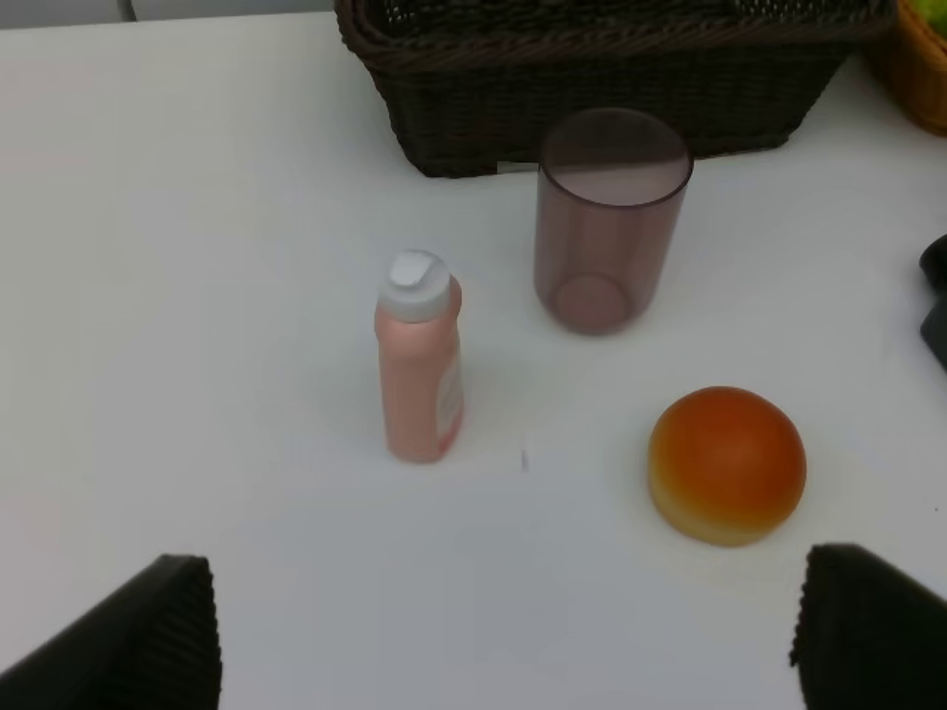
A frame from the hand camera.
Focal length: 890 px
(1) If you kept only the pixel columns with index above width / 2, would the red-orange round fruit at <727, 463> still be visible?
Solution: yes
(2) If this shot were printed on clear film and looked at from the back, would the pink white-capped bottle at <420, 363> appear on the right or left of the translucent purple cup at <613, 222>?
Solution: right
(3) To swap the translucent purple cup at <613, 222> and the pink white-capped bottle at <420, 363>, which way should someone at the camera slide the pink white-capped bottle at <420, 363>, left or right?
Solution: right
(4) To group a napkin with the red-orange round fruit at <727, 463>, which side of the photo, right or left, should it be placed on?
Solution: right
